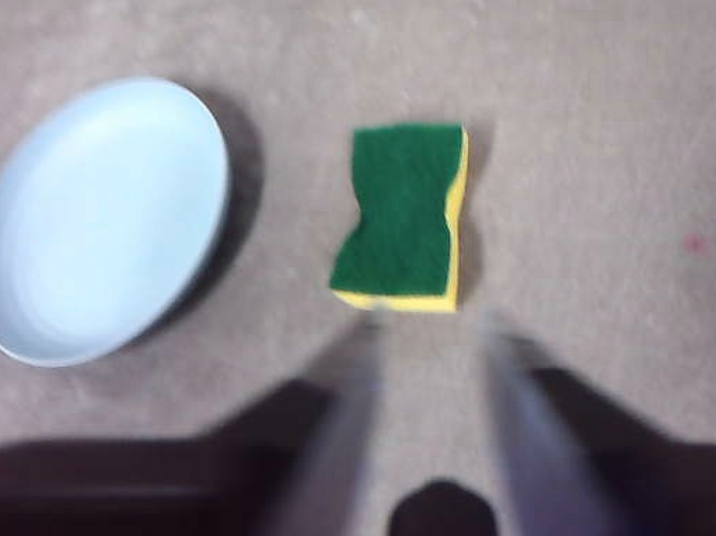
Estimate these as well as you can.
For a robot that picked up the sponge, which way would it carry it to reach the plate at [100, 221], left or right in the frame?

Left

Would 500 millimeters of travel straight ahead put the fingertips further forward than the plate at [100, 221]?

Yep

